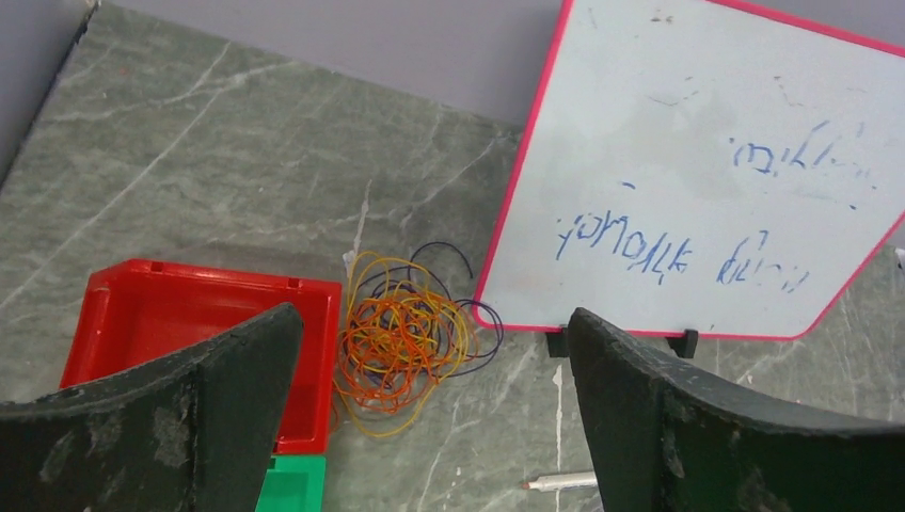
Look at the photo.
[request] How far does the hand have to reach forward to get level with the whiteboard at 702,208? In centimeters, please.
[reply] 21.0 centimeters
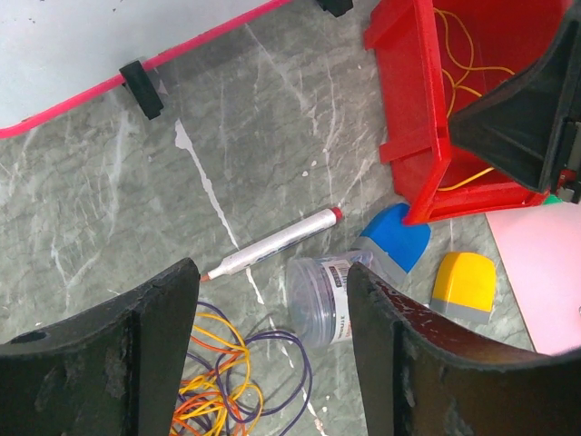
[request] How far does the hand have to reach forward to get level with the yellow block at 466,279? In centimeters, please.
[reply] 7.6 centimeters
